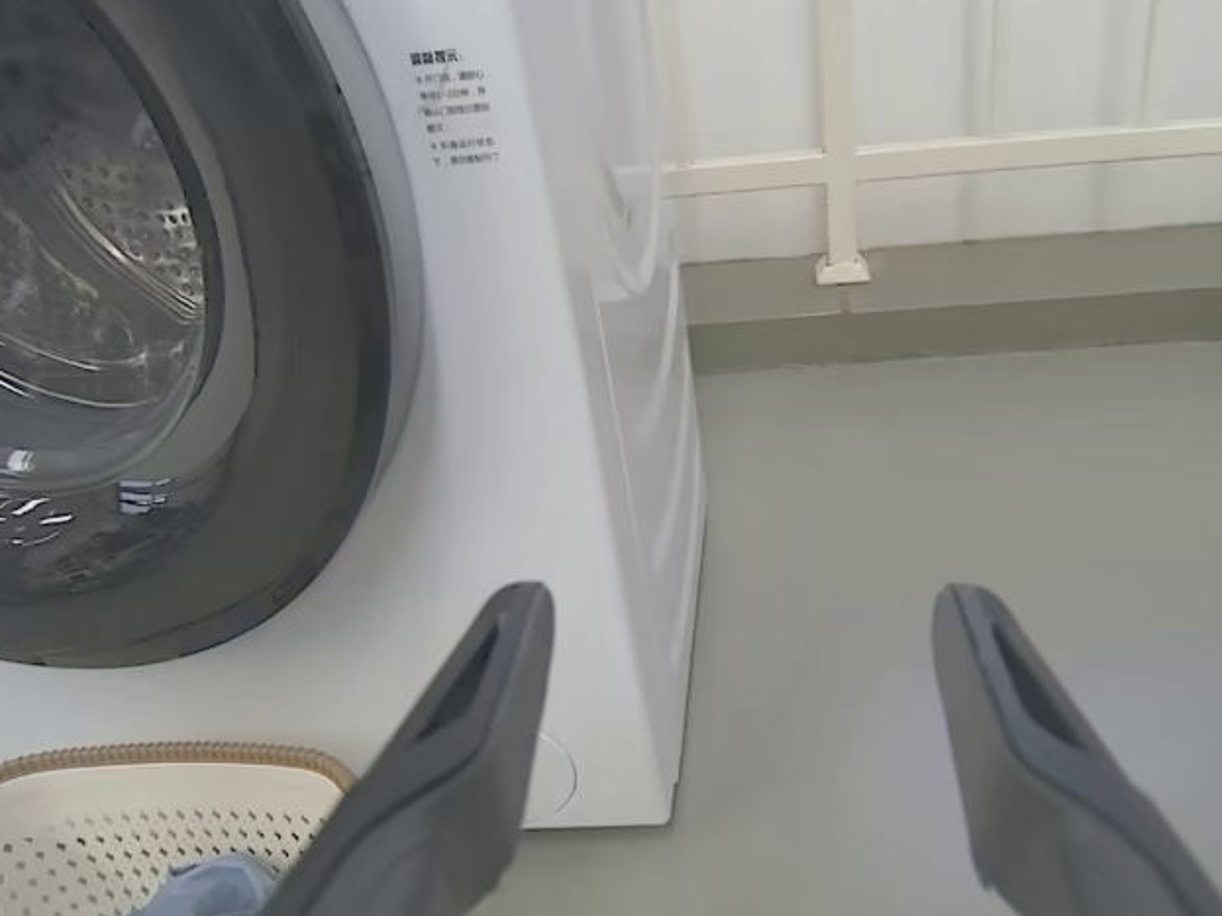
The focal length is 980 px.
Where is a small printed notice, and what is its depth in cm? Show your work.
Location: (454, 110)
Opposite edges: (446, 47), (461, 166)
Apparent span = √((461 - 446)² + (166 - 47)²) = 120 px
Actual span ≈ 4.6 cm
Distance = focal length × actual span / apparent span = 980 × 4.6 / 120 = 37.6 cm
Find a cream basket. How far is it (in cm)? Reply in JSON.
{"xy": [46, 846], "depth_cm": 58.8}
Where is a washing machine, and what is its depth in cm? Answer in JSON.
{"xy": [61, 224], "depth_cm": 48.1}
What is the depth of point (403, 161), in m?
0.40
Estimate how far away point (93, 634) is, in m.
0.50
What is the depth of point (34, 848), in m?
0.58
